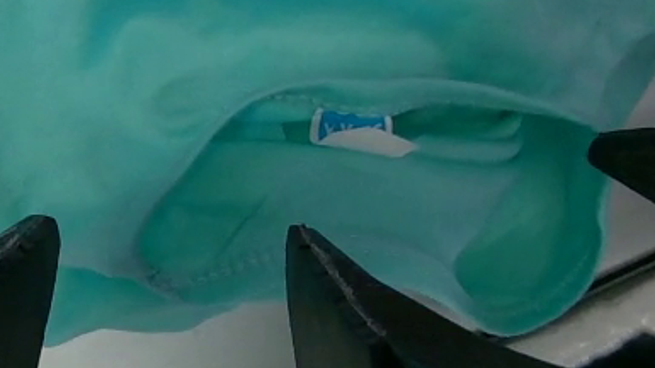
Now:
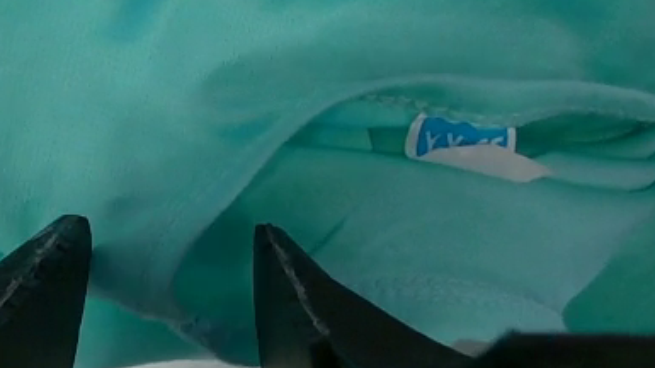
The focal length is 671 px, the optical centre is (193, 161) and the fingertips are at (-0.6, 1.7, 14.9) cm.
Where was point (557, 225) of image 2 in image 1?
[433, 192]
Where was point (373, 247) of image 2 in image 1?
[289, 216]
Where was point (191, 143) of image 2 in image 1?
[143, 143]
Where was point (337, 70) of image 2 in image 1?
[253, 79]
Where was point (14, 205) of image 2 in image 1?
[6, 202]
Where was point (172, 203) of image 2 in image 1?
[133, 190]
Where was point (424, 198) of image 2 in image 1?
[326, 174]
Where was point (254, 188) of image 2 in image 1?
[195, 174]
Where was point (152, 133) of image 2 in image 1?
[113, 137]
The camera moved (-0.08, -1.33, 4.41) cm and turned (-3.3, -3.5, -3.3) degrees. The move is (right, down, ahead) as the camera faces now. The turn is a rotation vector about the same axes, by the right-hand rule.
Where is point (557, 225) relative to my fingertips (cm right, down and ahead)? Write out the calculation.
Match in image 1: (433, 192)
Lens distortion: small
Without the rotation = (433, 192) rotated by (3.3, 3.5, 3.3) degrees = (479, 169)
Shift in x = 479 − 557 = -78 px
Pixels from centre = 479 − 193 = 286 px
Depth = (focal length × move right − pixels from centre × move ahead) / shift = (671 × (-0.08) − 286 × 4.41) / (-78) = (-53.68 − 1261.26) / (-78) = -1314.94 / (-78) = 16.9 cm
Right of the camera = (x − centre x) × depth / focal length = (557 − 193) × 16.9 / 671 = 9.2 cm
Down from the camera = (y − centre y) × depth / focal length = (225 − 161) × 16.9 / 671 = 1.6 cm
Offset = (right, down, depth) − fingertips = (9.2, 1.6, 16.9) − (-0.6, 1.7, 14.9) = (9.8, -0.1, 2.0) cm
Would closing now pinch that exact spot? no
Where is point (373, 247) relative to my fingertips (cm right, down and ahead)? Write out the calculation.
Match in image 1: (289, 216)
Lens distortion: small
Without the rotation = (289, 216) rotated by (3.3, 3.5, 3.3) degrees = (329, 184)
Shift in y = 184 − 247 = -63 px
Pixels from centre = 184 − 161 = 23 px
Depth = (focal length × move down − pixels from centre × move ahead) / shift = (671 × (-1.33) − 23 × 4.41) / (-63) = (-892.43 − 101.43) / (-63) = -993.86 / (-63) = 15.8 cm
Right of the camera = (x − centre x) × depth / focal length = (373 − 193) × 15.8 / 671 = 4.2 cm
Down from the camera = (y − centre y) × depth / focal length = (247 − 161) × 15.8 / 671 = 2.0 cm
Offset = (right, down, depth) − fingertips = (4.2, 2.0, 15.8) − (-0.6, 1.7, 14.9) = (4.8, 0.3, 0.9) cm
Would closing now pinch that exact spot? maybe
